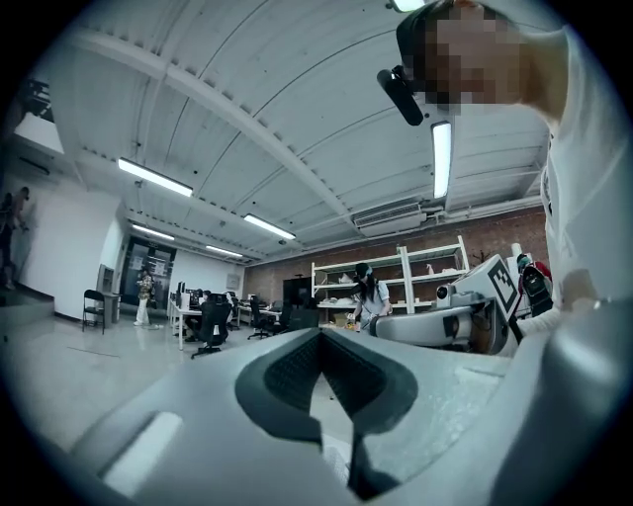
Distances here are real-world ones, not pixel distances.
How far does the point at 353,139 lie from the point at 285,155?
0.83m

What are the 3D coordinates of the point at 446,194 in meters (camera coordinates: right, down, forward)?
(2.188, -1.051, 2.020)

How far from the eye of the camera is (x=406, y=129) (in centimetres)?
127.3

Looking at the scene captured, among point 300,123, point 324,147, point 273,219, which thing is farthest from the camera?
point 273,219

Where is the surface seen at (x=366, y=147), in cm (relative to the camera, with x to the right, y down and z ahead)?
(58.3, -134.3, 159.1)

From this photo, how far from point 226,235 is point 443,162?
16.918 ft

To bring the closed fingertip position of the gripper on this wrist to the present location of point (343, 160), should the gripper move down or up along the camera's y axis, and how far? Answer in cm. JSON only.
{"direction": "up", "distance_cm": 133.2}

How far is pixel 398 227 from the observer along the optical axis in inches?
114.16

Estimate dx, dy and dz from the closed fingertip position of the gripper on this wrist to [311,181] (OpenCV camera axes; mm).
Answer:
(-129, -1086, 1857)

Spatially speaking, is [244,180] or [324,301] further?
[324,301]

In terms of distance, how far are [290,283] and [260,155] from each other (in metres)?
3.26

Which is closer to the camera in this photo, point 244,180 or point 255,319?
point 244,180

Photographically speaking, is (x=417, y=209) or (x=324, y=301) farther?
(x=324, y=301)

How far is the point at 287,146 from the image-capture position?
1.60 meters

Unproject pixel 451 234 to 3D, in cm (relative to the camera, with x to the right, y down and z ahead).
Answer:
(267.7, -41.2, 245.1)

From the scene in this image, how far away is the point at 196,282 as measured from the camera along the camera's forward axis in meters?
4.46

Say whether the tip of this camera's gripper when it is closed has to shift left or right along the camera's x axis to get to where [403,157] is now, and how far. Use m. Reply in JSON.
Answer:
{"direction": "right", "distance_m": 1.118}

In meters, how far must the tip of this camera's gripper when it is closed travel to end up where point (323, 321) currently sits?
3.83

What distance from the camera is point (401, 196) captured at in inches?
92.61

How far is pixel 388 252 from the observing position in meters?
3.17

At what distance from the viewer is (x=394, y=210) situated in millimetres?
2519

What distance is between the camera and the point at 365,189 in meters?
2.34

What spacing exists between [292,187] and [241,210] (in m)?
1.34

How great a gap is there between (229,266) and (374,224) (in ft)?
18.17

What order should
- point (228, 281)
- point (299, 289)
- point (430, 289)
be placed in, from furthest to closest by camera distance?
point (228, 281) → point (299, 289) → point (430, 289)

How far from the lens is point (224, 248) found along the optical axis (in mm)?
4532

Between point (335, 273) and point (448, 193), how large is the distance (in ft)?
9.64
